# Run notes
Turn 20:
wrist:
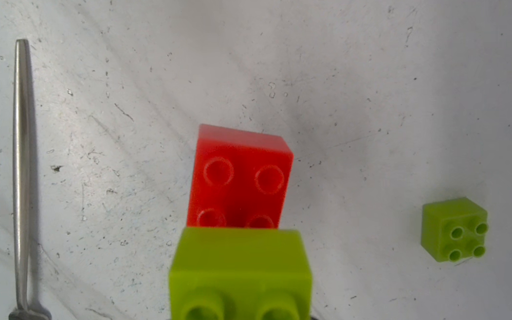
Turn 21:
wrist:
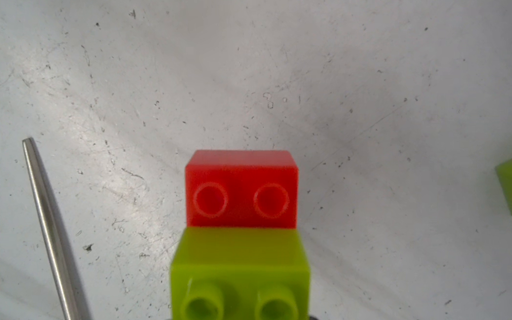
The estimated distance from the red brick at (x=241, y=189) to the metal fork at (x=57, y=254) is 6.2 inches.
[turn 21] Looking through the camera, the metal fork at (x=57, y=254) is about 7.5 inches away.
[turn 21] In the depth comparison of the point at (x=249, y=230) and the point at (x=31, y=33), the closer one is the point at (x=249, y=230).
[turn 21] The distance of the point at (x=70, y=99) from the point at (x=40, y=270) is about 4.1 inches.
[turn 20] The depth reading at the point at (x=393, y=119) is 8.3 inches.
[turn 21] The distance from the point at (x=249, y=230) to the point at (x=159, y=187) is 4.4 inches.
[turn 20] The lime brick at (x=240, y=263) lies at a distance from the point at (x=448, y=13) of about 7.5 inches.
